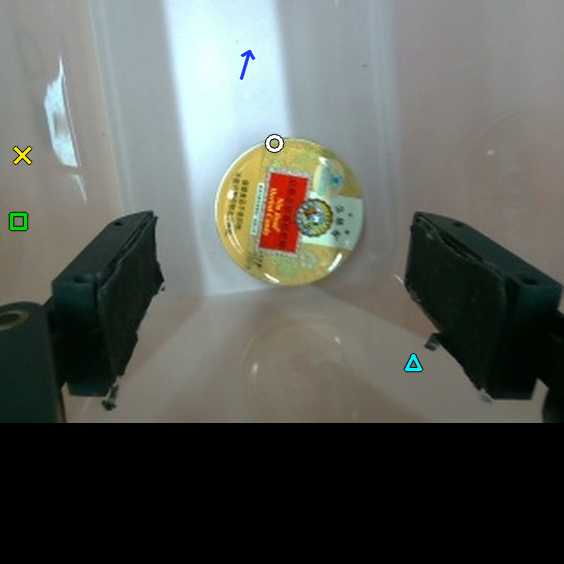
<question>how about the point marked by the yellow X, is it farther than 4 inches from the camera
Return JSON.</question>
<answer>{"result": true}</answer>
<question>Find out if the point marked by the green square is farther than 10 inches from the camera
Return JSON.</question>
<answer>{"result": false}</answer>
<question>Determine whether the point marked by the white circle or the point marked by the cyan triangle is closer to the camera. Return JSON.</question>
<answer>{"result": "point marked by the white circle"}</answer>
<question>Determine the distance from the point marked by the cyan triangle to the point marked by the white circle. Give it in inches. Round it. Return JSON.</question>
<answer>{"result_in": 5}</answer>
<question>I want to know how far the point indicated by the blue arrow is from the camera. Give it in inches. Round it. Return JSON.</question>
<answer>{"result_in": 8}</answer>
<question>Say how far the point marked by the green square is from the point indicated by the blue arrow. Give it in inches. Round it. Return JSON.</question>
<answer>{"result_in": 6}</answer>
